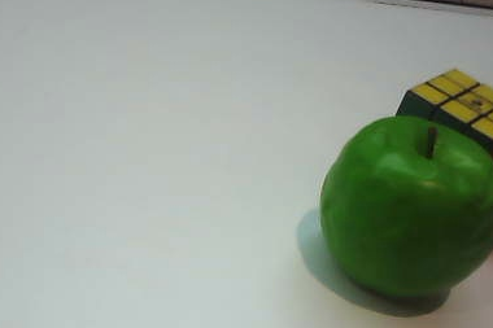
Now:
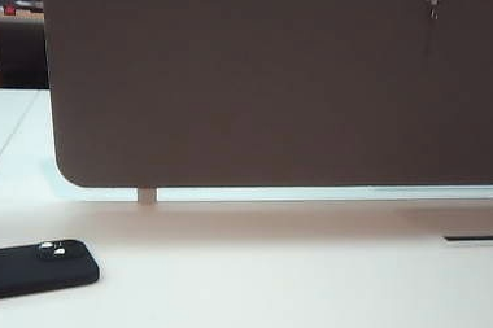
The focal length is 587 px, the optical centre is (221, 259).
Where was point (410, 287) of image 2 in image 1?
[324, 36]
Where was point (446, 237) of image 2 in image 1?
out of view
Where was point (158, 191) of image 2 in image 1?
out of view
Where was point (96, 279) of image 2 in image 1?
out of view
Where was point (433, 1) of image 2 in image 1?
out of view
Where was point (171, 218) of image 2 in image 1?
out of view
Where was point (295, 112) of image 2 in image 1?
out of view
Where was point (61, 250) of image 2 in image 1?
out of view
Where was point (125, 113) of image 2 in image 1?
out of view
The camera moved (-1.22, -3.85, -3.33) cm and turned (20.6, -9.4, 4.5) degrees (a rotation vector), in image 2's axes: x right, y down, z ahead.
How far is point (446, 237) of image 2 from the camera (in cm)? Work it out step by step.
In image 1: out of view, so can't triangulate
Estimated depth ~ 64.8 cm
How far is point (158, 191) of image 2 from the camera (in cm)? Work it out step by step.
In image 1: out of view, so can't triangulate
Estimated depth ~ 73.6 cm
